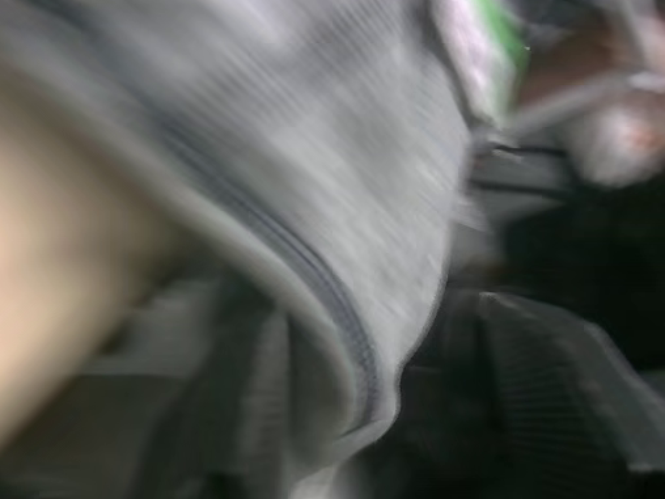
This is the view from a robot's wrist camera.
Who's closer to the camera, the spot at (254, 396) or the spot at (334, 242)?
The spot at (254, 396).
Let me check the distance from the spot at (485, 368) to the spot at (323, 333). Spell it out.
Thirty millimetres.
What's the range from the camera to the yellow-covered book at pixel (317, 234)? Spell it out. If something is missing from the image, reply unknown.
unknown
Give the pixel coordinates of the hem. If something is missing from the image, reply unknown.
(333, 314)
